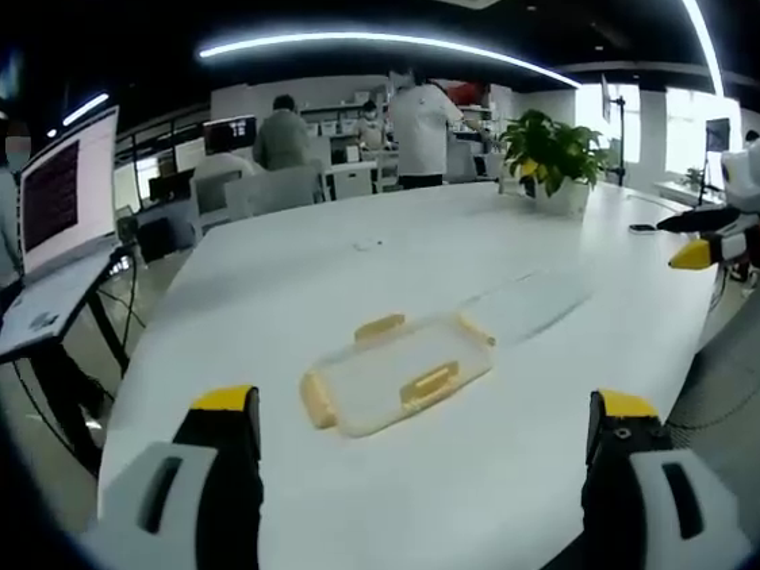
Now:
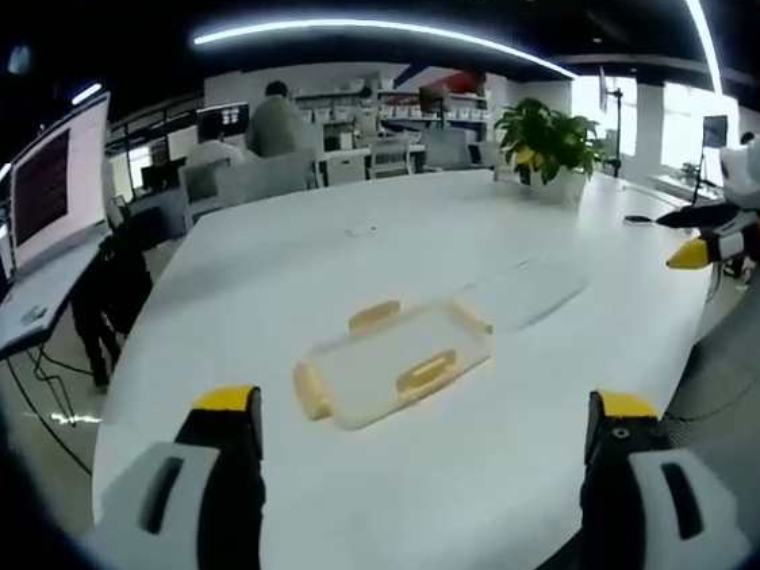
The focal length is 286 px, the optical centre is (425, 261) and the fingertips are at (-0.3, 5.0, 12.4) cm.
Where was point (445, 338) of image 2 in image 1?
[448, 350]
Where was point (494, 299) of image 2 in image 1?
[497, 311]
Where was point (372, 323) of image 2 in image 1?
[377, 335]
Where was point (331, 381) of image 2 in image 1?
[337, 391]
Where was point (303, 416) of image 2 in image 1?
[309, 424]
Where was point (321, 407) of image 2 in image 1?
[326, 416]
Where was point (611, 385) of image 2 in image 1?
[613, 387]
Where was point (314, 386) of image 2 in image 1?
[320, 396]
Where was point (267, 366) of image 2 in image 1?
[275, 376]
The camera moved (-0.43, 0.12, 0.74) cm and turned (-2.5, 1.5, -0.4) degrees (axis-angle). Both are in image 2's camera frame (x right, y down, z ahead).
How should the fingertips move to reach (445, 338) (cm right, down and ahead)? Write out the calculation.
Match in image 1: (448, 350)
Lens distortion: small
Corrected for the turn = (448, 350) rotated by (2.5, -1.5, 0.4) degrees = (440, 336)
Shift in x = 440 - 445 = -5 px, too small to triangulate
Depth ≈ 30.0 cm
Right of the camera ≈ 2.2 cm
Down from the camera ≈ 8.3 cm
From the fingertips = (right, down, depth) - fingertips = (2.2, 8.3, 30.0) - (-0.3, 5.0, 12.4) = (2.5, 3.3, 17.6) cm
Would closing now pinch that exact spot? no
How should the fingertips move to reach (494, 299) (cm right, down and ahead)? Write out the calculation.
Match in image 1: (497, 311)
Lens distortion: small
Corrected for the turn = (497, 311) rotated by (2.5, -1.5, 0.4) degrees = (488, 298)
Shift in x = 488 - 494 = -6 px, too small to triangulate
Depth ≈ 36.6 cm
Right of the camera ≈ 9.1 cm
Down from the camera ≈ 5.0 cm
From the fingertips = (right, down, depth) - fingertips = (9.1, 5.0, 36.6) - (-0.3, 5.0, 12.4) = (9.4, 0.0, 24.2) cm
Would closing now pinch that exact spot? no
